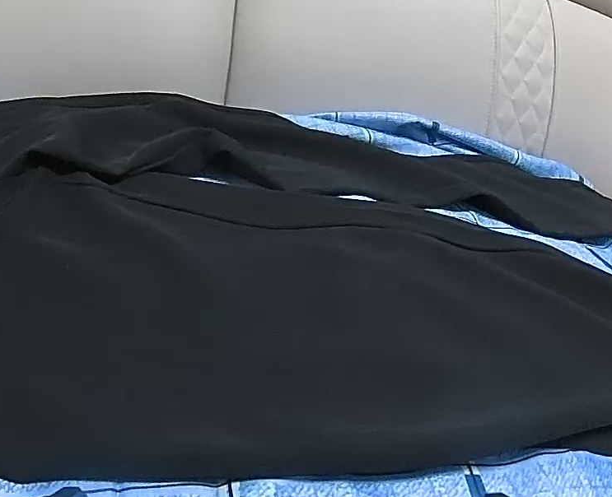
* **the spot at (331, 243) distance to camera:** 14.2 in
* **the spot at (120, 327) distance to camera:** 10.7 in
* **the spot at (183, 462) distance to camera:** 8.6 in
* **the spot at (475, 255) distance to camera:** 14.3 in
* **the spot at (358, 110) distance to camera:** 25.7 in
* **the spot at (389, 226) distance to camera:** 15.4 in
